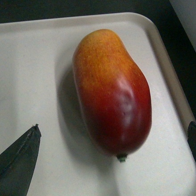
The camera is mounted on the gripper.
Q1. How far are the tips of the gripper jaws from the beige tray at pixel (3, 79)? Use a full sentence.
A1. Measured from the fingertips, the beige tray at pixel (3, 79) is 14 centimeters away.

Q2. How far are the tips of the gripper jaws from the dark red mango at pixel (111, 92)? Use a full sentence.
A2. Measured from the fingertips, the dark red mango at pixel (111, 92) is 3 centimeters away.

